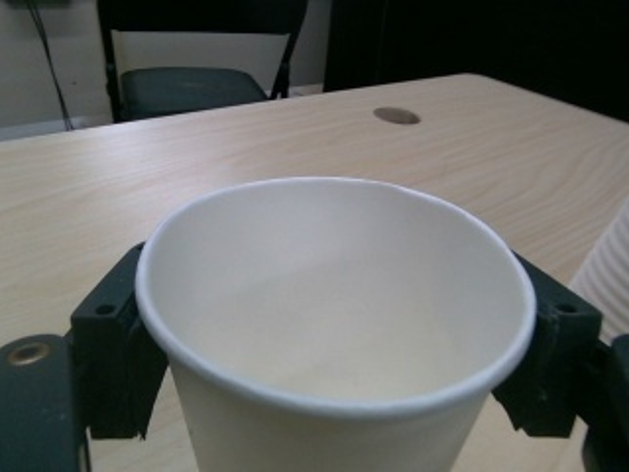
depth check: pixel column 346, row 213 beyond pixel column 545, row 425? (yes/no)
Yes
Camera-to-pixel column 378, row 166 range in cm?
About 35.6 cm
How much extra distance from the camera does pixel column 148, row 113 have compared with pixel column 156, row 168 in cm?
About 66.6 cm
Given pixel column 252, row 126 and pixel column 114, row 248, return the one closer to the camera.
Pixel column 114, row 248
How far does pixel column 545, row 425 sit from pixel column 378, row 166 in cm?
About 29.4 cm
